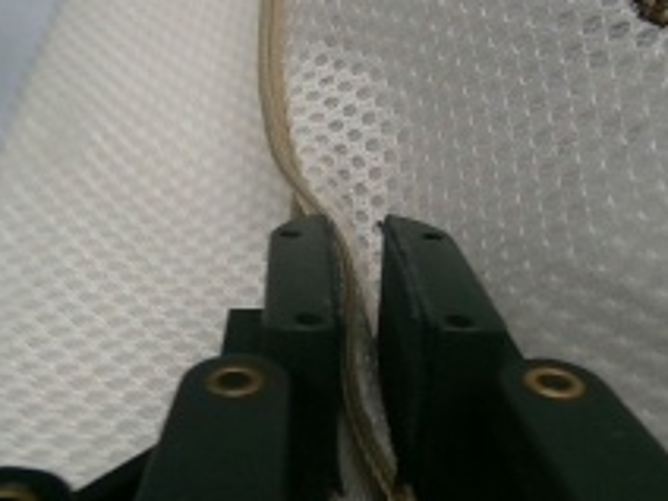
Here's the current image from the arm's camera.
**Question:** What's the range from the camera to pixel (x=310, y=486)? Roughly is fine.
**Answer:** 3in.

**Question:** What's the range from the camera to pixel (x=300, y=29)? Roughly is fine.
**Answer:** 6in.

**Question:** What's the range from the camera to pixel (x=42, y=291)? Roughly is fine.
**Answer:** 6in.

